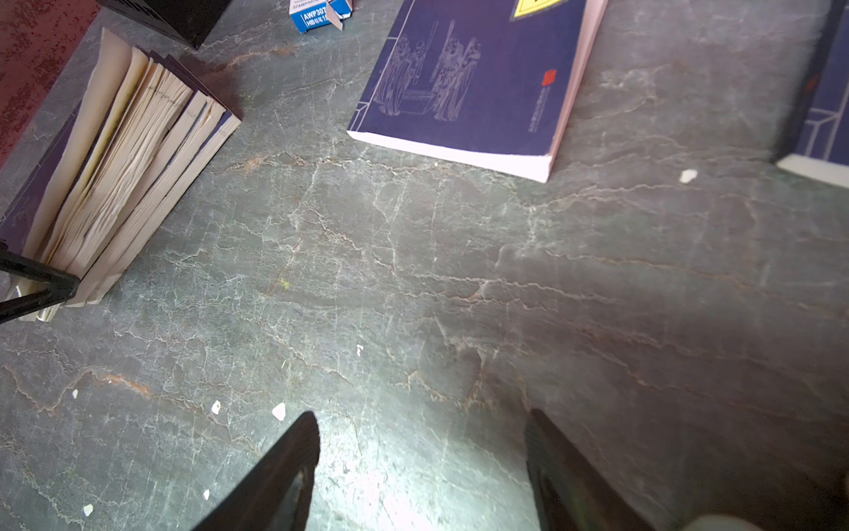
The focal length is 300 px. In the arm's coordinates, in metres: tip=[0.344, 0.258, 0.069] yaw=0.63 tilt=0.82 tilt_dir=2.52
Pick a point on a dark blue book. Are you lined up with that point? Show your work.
Dark blue book: pixel (470, 93)
Going straight down, the gripper lands at: (457, 408)
Error right in the image ≈ 0.017 m
Error up in the image ≈ 0.159 m
Image right, in the arm's axes = (cos(yaw), sin(yaw)) = (cos(0.63), sin(0.63)) = (0.808, 0.589)
Image up, in the arm's axes = (-sin(yaw), cos(yaw)) = (-0.589, 0.808)
Move = error right · image right + error up · image up = 0.017 · (0.808, 0.589) + 0.159 · (-0.589, 0.808) = (-0.080, 0.138) m
New position = tip + move = (0.344, 0.258) + (-0.080, 0.138) = (0.264, 0.396) m
Distance to move = √((-0.080)² + 0.138²) = 0.160 m
Lined up (within 0.02 m)? 0.160 ≥ 0.02, so no
